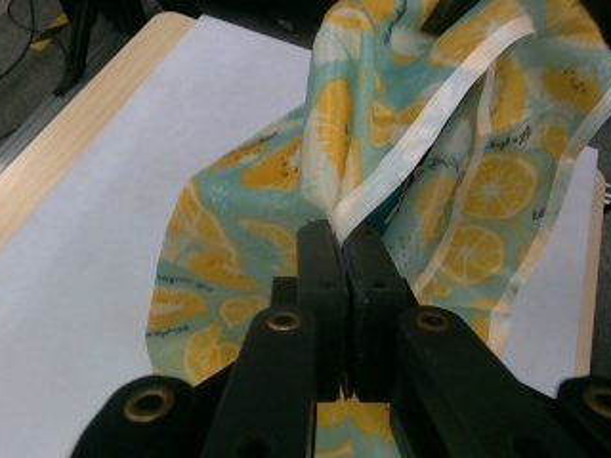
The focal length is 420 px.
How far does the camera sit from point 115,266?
35.9cm

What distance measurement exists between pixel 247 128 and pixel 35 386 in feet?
0.988

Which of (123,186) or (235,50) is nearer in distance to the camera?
(123,186)

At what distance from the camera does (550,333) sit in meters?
0.369

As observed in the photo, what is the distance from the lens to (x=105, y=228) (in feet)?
1.228

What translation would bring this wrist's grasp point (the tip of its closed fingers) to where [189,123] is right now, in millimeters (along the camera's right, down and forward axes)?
(-130, -121, 324)

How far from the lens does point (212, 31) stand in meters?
0.506

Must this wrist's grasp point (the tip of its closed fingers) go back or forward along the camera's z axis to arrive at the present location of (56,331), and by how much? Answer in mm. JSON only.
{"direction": "forward", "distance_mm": 216}

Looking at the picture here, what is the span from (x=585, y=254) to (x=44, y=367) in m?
0.493

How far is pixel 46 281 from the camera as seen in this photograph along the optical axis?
347 millimetres

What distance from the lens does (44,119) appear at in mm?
1176

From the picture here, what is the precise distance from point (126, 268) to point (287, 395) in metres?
0.342

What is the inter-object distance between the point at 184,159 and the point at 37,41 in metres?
1.293

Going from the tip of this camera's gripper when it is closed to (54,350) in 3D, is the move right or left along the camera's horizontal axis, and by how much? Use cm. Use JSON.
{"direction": "left", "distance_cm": 20.7}

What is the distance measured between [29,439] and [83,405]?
40 millimetres

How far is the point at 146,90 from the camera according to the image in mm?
453

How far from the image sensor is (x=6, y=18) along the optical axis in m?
1.349

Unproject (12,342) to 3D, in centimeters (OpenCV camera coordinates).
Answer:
(-23.5, 9.1, 32.3)

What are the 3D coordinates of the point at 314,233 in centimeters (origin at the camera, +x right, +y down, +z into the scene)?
(0.2, 0.1, 10.3)

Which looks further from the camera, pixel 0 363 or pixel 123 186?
pixel 123 186

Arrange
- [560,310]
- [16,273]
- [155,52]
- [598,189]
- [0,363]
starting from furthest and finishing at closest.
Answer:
[155,52]
[598,189]
[560,310]
[16,273]
[0,363]

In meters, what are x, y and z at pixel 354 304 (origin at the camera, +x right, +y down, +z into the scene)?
(0.009, 0.015, 0.081)

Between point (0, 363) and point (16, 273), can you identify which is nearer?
point (0, 363)

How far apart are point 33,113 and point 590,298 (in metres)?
1.399

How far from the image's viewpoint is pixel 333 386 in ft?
0.265

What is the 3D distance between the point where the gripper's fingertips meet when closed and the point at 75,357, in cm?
29.7

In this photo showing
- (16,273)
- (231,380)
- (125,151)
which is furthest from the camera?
(125,151)
